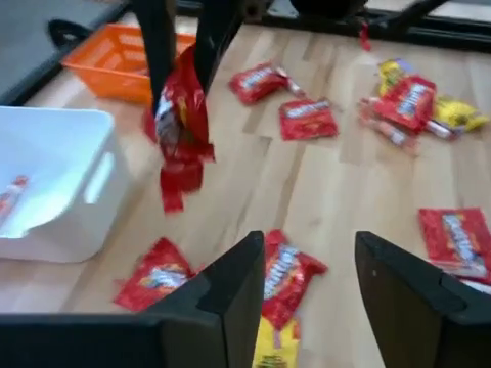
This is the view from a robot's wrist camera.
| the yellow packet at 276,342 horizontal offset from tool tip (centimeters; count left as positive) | 1.4 |
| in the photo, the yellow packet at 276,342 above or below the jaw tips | below |
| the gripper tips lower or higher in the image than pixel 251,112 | lower |
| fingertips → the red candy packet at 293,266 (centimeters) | 20.8 |
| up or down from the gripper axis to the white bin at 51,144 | down |
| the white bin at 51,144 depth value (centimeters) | 37.0 |
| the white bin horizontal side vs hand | left |
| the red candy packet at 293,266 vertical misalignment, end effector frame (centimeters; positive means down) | 12.0 |
